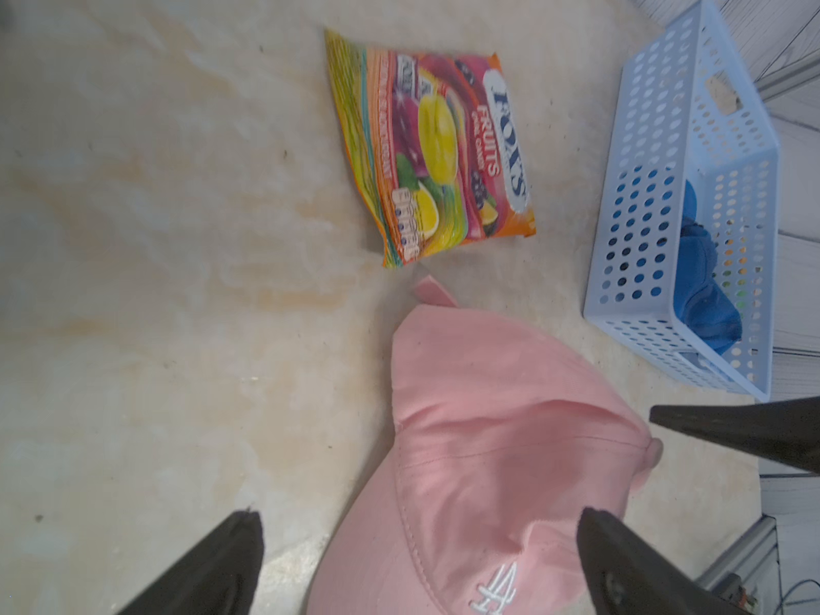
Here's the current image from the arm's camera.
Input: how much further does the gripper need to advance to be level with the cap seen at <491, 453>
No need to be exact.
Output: Around 3 inches forward.
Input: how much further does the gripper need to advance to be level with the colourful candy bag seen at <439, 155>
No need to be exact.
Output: Around 7 inches forward.
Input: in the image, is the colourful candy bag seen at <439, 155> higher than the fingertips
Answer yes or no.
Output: Yes.
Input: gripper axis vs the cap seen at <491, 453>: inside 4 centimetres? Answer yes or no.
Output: No
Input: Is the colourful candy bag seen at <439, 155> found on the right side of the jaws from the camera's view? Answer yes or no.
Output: Yes
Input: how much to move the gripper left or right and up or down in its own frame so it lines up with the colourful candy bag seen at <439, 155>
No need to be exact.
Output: You'd move 1 inch right and 3 inches up.
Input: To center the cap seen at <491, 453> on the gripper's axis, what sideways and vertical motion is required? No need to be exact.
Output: It's 2 inches right and 2 inches down in the gripper's frame.
